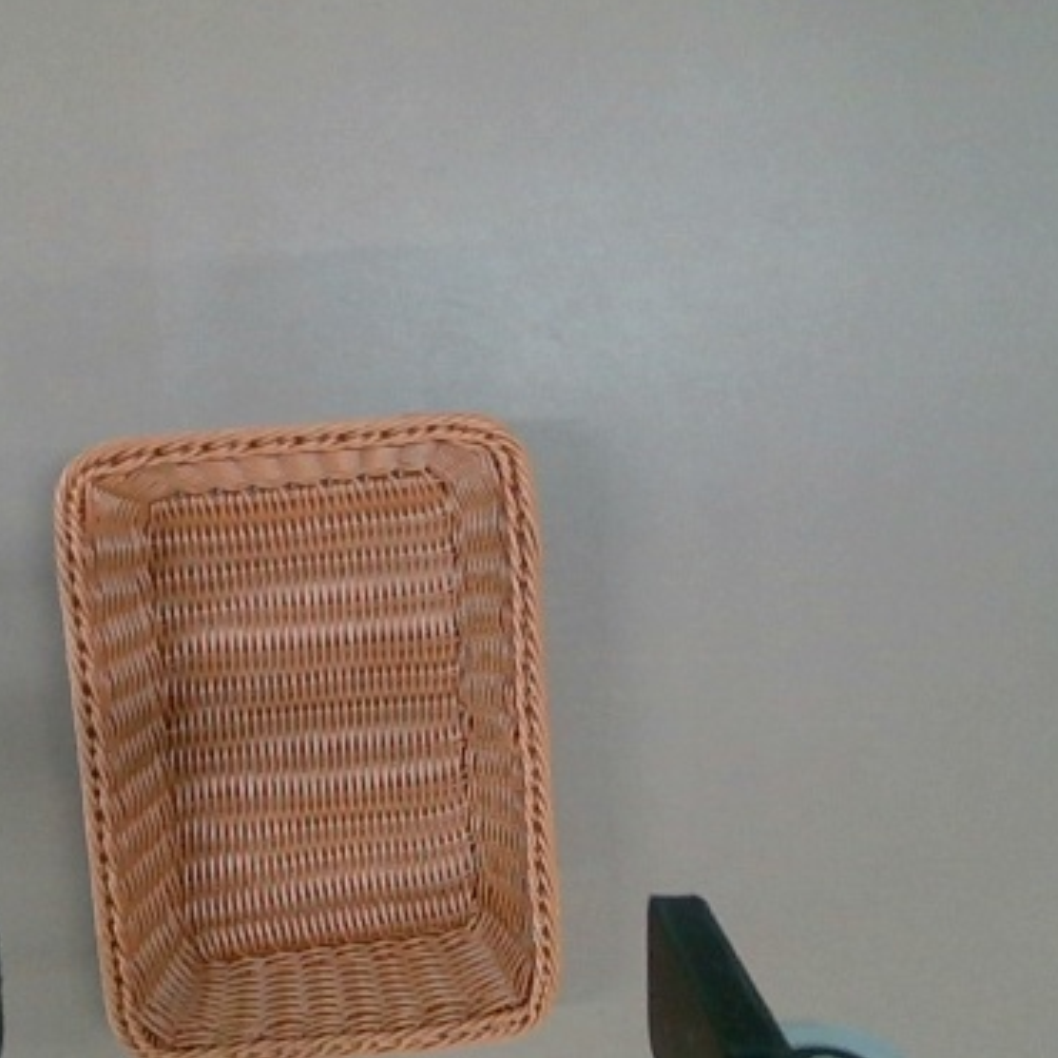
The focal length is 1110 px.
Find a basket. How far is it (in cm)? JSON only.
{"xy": [306, 614], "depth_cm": 62.8}
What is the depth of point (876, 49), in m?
0.607
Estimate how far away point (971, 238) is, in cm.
61.8
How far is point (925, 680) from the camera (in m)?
0.643
